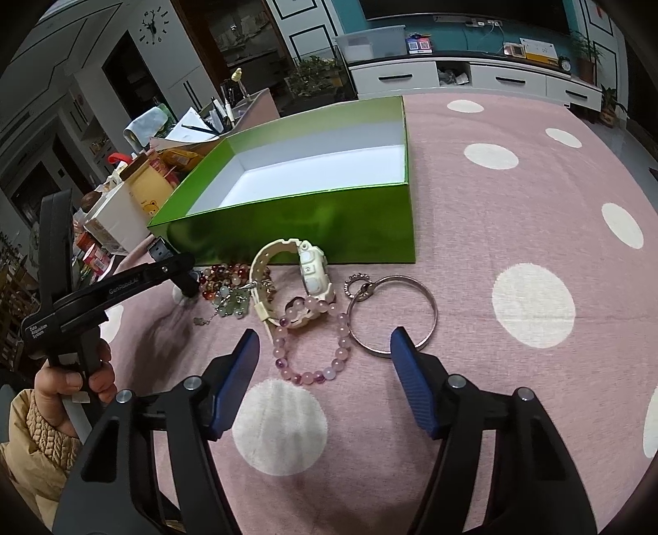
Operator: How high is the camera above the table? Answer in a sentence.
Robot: The camera is at 15.9 centimetres.
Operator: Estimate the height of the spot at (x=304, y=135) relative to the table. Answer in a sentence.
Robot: Its height is 3.8 centimetres.
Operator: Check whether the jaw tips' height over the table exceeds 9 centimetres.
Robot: no
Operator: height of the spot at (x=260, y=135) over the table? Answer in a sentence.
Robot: Its height is 5.7 centimetres.
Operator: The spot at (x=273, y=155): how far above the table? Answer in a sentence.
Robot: Its height is 1.7 centimetres.
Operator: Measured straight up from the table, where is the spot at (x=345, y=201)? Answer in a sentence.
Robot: Its height is 6.4 centimetres.
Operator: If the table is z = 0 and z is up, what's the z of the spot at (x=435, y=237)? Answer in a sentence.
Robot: It's 0.0 centimetres up.
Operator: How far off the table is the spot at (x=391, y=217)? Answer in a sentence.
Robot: It's 4.9 centimetres up.
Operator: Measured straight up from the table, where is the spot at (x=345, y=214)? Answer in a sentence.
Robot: It's 5.3 centimetres up.
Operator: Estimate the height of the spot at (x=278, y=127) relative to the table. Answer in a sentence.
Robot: It's 6.0 centimetres up.
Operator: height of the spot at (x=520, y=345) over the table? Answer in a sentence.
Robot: It's 0.0 centimetres up.
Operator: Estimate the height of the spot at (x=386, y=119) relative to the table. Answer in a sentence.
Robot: Its height is 4.0 centimetres.
